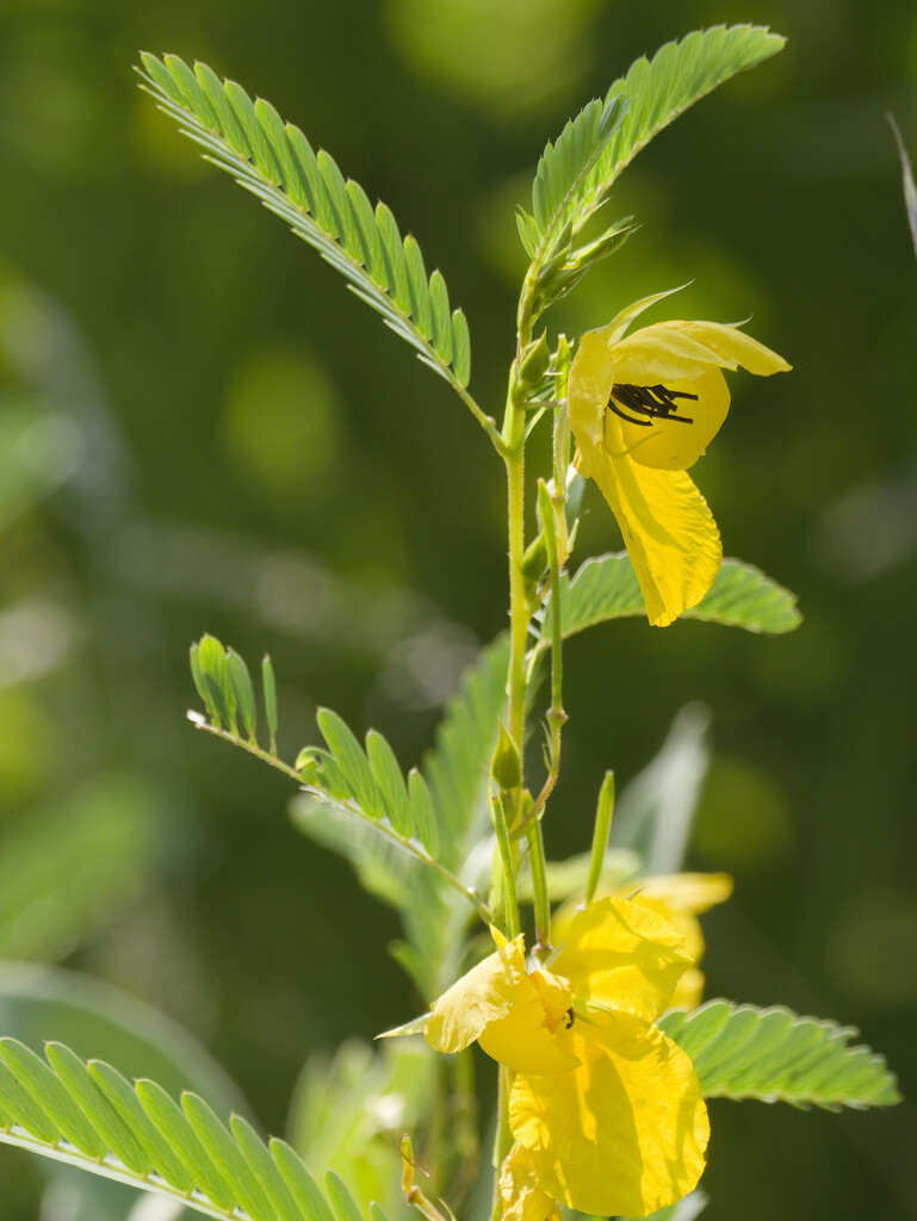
If I'm looking through this camera, how far away is the dark anther at (x=649, y=404)? approx. 7.3 inches
Give the depth of the yellow petal at (x=661, y=531) relative to the camera. approx. 7.1 inches
How far away does the spot at (x=667, y=473) sit from the point where this was shot? approx. 7.3 inches
